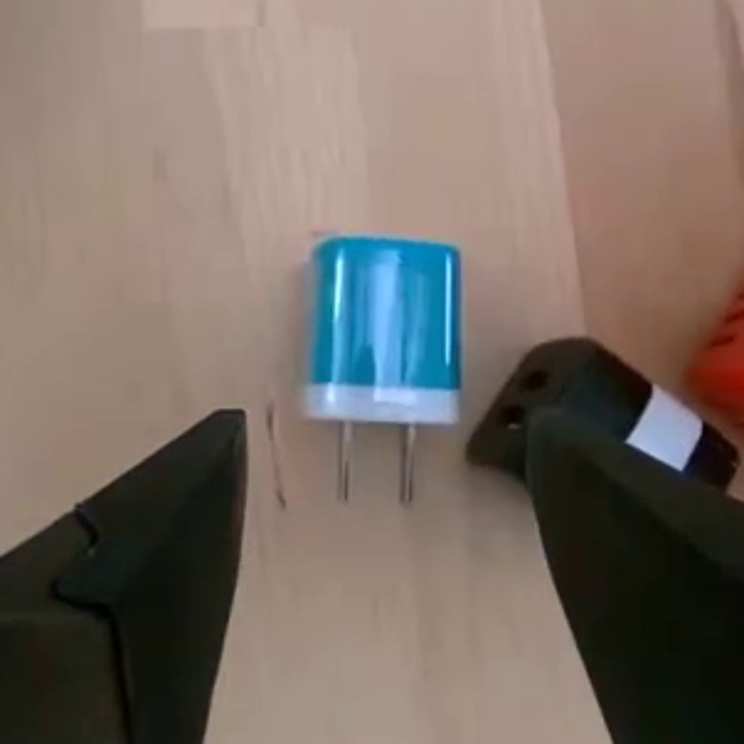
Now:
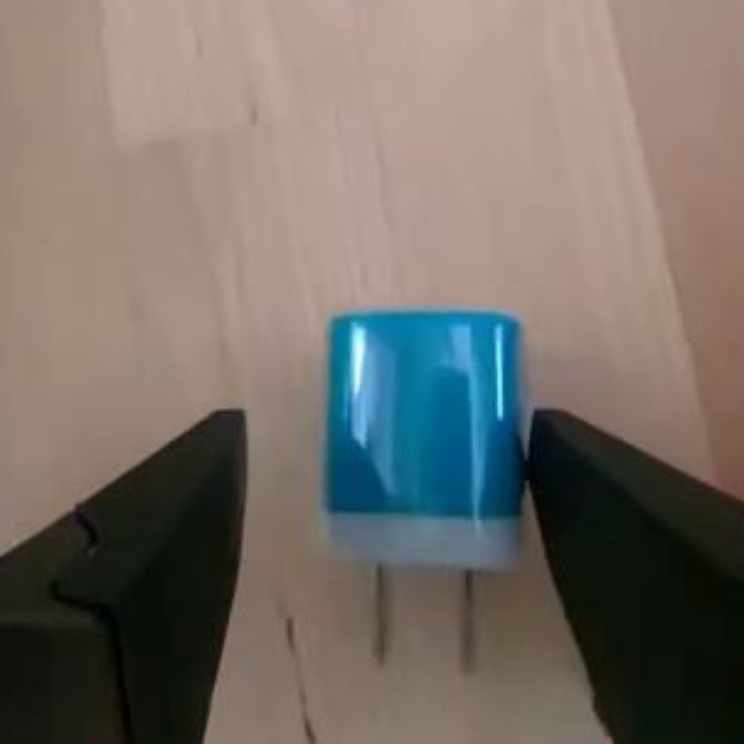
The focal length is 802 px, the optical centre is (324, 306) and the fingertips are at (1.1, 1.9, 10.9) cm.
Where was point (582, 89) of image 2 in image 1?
[512, 30]
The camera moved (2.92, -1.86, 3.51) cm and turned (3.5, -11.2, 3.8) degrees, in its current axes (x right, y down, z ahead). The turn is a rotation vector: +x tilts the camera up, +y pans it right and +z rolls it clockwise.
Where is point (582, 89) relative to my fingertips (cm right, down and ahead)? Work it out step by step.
Same point in image 1: (512, 30)
Lens distortion: small
Without the rotation = (512, 30) rotated by (-3.5, 11.2, -3.8) degrees = (663, 50)
Parallax in x = 663 − 582 = 81 px
Pixels from centre = 663 − 324 = 339 px
Depth = (focal length × move right − pixels from centre × move ahead) / parallax = (802 × 2.92 − 339 × 3.51) / 81 = (2341.84 − 1189.89) / 81 = 1151.95 / 81 = 14.2 cm
Right of the camera = (x − centre x) × depth / focal length = (582 − 324) × 14.2 / 802 = 4.6 cm
Down from the camera = (y − centre y) × depth / focal length = (89 − 306) × 14.2 / 802 = -3.8 cm
From the fingertips = (right, down, depth) − fingertips = (4.6, -3.8, 14.2) − (1.1, 1.9, 10.9) = (3.5, -5.7, 3.3) cm
Is that point where the fingertips would close? no
